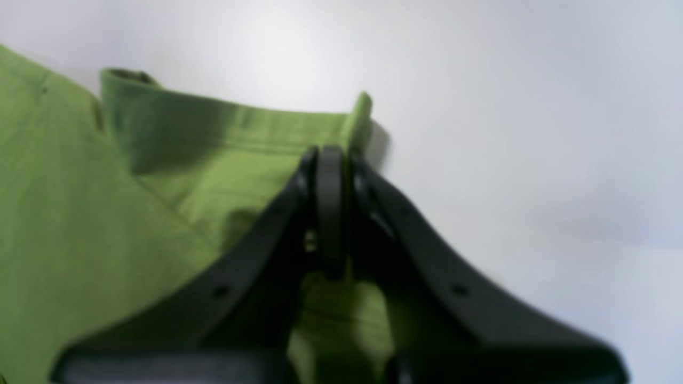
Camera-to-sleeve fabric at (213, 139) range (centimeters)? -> 12.7
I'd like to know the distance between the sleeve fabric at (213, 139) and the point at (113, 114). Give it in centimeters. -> 4.4
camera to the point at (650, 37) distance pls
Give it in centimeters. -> 11.2
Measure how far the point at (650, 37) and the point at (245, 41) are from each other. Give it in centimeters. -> 16.7
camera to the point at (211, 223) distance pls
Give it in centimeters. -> 12.2
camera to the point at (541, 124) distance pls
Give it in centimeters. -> 11.6
